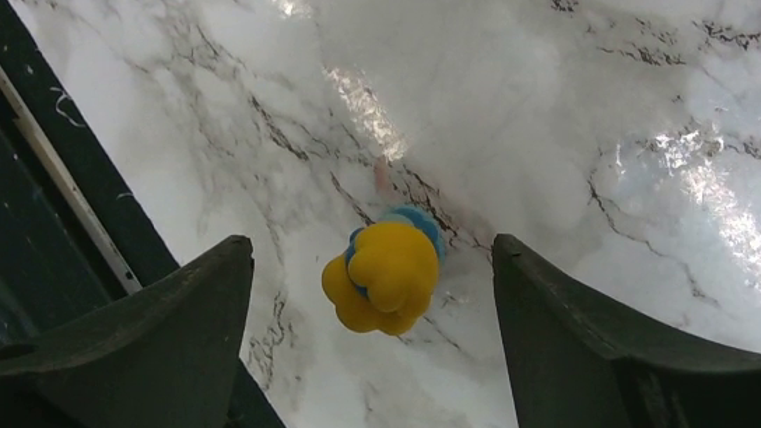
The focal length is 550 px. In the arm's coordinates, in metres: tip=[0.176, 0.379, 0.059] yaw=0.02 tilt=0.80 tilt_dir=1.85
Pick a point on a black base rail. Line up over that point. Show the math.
Black base rail: pixel (25, 188)
Spot straight below the gripper: (370, 248)
Offset right in the picture ≈ -0.168 m
Offset up in the picture ≈ 0.007 m
Picture right, in the arm's axes = (cos(yaw), sin(yaw)) = (cos(0.02), sin(0.02)) = (1.000, 0.020)
Picture up, in the arm's axes = (-sin(yaw), cos(yaw)) = (-0.020, 1.000)
Move = offset right × picture right + offset up × picture up = -0.168 × (1.000, 0.020) + 0.007 × (-0.020, 1.000) = (-0.168, 0.004) m
New position = tip + move = (0.176, 0.379) + (-0.168, 0.004) = (0.008, 0.383) m
Length of the move = √((-0.168)² + 0.004²) = 0.168 m
Lined up to begin with (within 0.02 m)? 0.168 ≥ 0.02, so no
